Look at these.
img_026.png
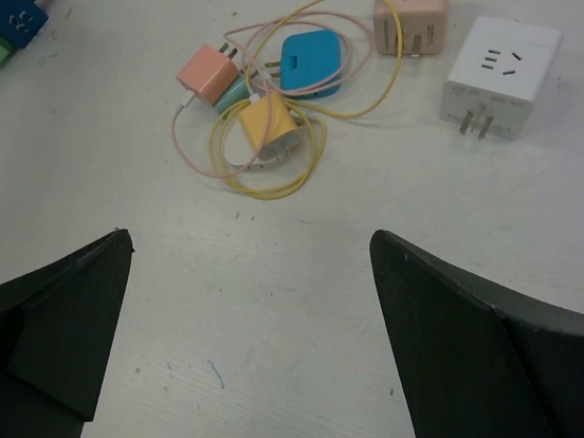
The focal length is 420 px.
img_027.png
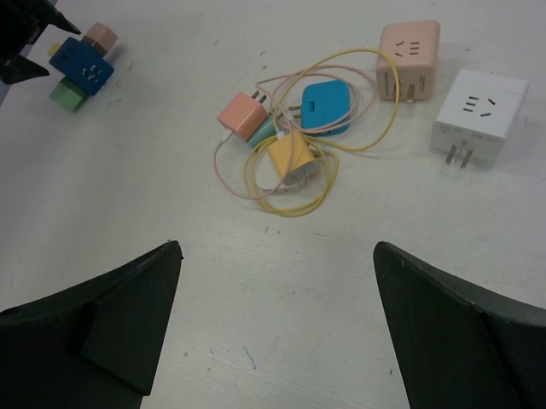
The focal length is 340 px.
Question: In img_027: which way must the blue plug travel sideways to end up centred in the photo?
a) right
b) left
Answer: a

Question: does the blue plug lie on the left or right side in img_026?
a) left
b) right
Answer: a

